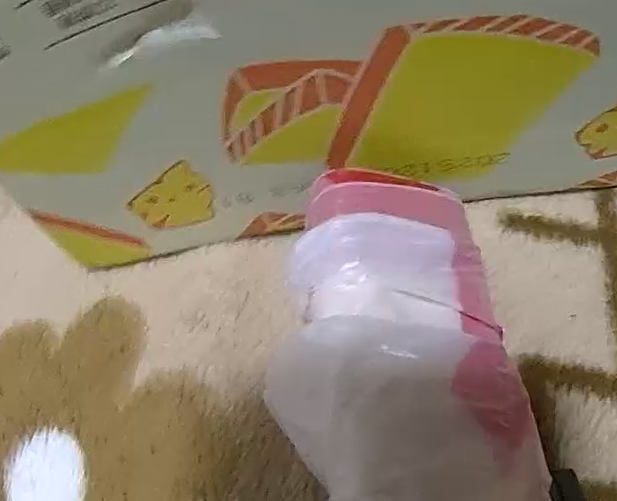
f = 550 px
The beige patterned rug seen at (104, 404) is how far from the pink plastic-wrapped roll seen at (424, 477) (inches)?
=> Best guess: 4.2 in.
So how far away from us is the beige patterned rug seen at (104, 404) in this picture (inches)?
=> It's 6.1 in away.
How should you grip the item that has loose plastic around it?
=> Gently, around its sides
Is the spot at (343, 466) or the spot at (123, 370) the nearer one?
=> I'd say the spot at (343, 466).
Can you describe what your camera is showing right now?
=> A pink object partly wrapped in white, translucent plastic extends up from the bottom of the view. Beyond it is a grey surface, like packaging, printed with yellow and orange shapes and little yellow faces. Both are over a fluffy cream fabric with brown patterns.
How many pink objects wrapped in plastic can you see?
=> I can see one pink object wrapped in plastic.
